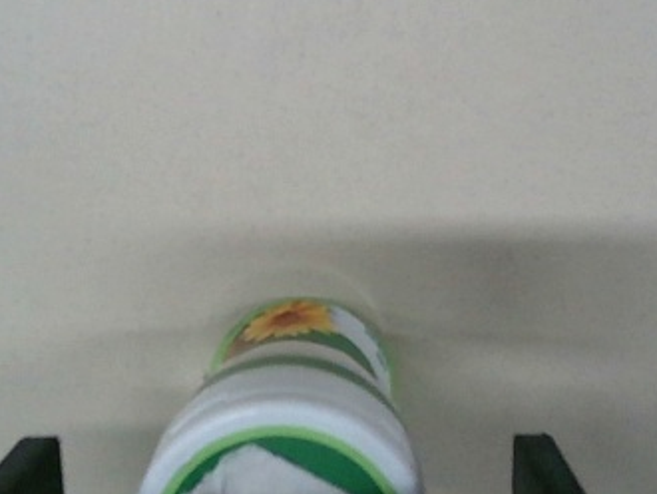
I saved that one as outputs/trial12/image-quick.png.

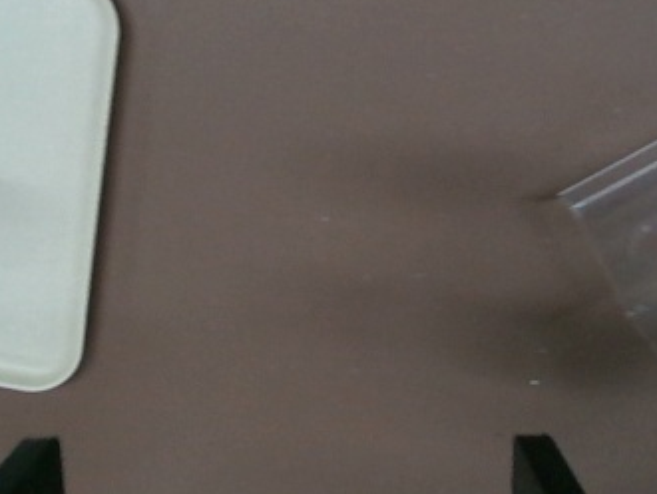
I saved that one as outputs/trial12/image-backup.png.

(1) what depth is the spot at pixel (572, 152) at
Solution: 456 millimetres.
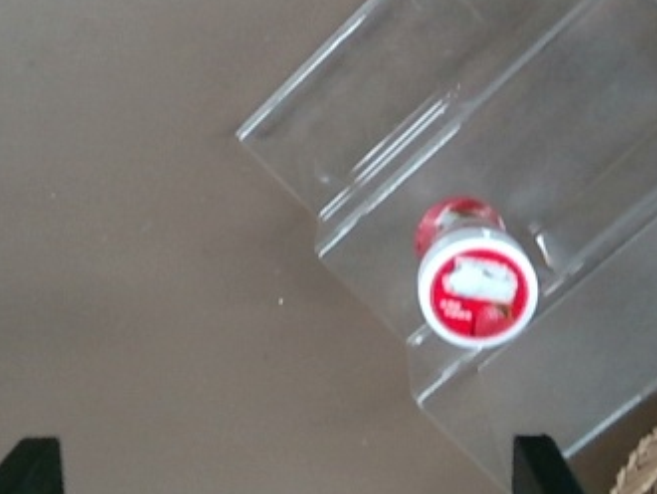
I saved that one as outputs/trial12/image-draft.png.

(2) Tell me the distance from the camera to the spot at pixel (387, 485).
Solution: 590 millimetres.
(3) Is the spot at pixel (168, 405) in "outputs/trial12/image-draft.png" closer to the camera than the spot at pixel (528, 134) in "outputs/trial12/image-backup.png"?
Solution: No.
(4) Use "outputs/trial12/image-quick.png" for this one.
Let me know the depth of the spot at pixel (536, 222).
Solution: 215 millimetres.
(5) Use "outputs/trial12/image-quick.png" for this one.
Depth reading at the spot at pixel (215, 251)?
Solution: 217 millimetres.
